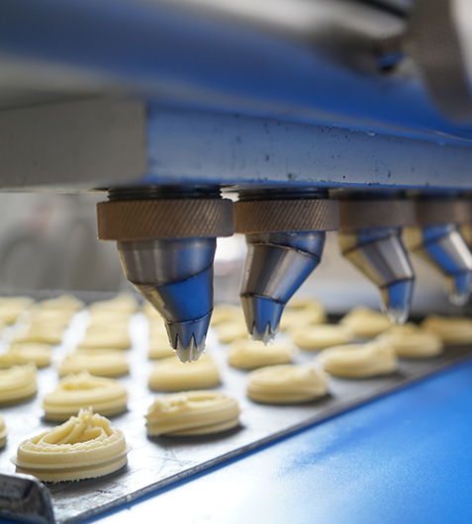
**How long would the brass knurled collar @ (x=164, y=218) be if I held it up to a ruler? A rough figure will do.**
About 0.05 m

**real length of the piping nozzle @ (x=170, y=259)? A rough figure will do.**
About 0.07 m

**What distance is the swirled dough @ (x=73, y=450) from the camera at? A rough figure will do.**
About 0.47 m

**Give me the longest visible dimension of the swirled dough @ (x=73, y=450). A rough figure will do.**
About 0.06 m

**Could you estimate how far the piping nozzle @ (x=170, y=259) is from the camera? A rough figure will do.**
About 0.37 m

